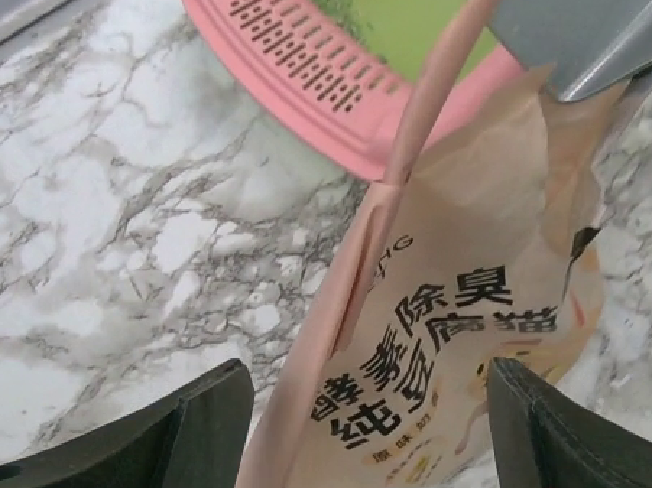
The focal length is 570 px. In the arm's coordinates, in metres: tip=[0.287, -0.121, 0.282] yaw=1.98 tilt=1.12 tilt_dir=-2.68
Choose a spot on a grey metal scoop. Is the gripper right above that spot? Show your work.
Grey metal scoop: at (600, 12)
Spot straight below the gripper: (400, 395)
Gap right in the image ≈ 0.074 m
Gap up in the image ≈ 0.117 m
Image right, in the arm's axes = (cos(yaw), sin(yaw)) = (cos(1.98), sin(1.98)) = (-0.398, 0.917)
Image up, in the arm's axes = (-sin(yaw), cos(yaw)) = (-0.917, -0.398)
Move = gap right · image right + gap up · image up = 0.074 · (-0.398, 0.917) + 0.117 · (-0.917, -0.398) = (-0.137, 0.021) m
Goal = tip + move = (0.287, -0.121) + (-0.137, 0.021) = (0.150, -0.100) m
Distance to move = √((-0.137)² + 0.021²) = 0.139 m
Lined up (within 0.02 m)? 0.139 ≥ 0.02, so no
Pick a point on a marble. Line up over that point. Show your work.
Marble: at (135, 231)
Spot straight below the gripper: (400, 395)
Gap right in the image ≈ -0.236 m
Gap up in the image ≈ 0.150 m
Image right, in the arm's axes = (cos(yaw), sin(yaw)) = (cos(1.98), sin(1.98)) = (-0.398, 0.917)
Image up, in the arm's axes = (-sin(yaw), cos(yaw)) = (-0.917, -0.398)
Move = gap right · image right + gap up · image up = -0.236 · (-0.398, 0.917) + 0.150 · (-0.917, -0.398) = (-0.044, -0.276) m
Goal = tip + move = (0.287, -0.121) + (-0.044, -0.276) = (0.243, -0.397) m
Distance to move = √((-0.044)² + (-0.276)²) = 0.279 m
Already lined up (within 0.02 m)? 0.279 ≥ 0.02, so no
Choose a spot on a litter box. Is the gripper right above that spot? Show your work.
Litter box: at (337, 83)
Spot straight below the gripper: (400, 395)
Gap right in the image ≈ -0.049 m
Gap up in the image ≈ 0.210 m
Image right, in the arm's axes = (cos(yaw), sin(yaw)) = (cos(1.98), sin(1.98)) = (-0.398, 0.917)
Image up, in the arm's axes = (-sin(yaw), cos(yaw)) = (-0.917, -0.398)
Move = gap right · image right + gap up · image up = -0.049 · (-0.398, 0.917) + 0.210 · (-0.917, -0.398) = (-0.173, -0.129) m
Goal = tip + move = (0.287, -0.121) + (-0.173, -0.129) = (0.114, -0.250) m
Distance to move = √((-0.173)² + (-0.129)²) = 0.216 m
Lined up (within 0.02 m)? 0.216 ≥ 0.02, so no
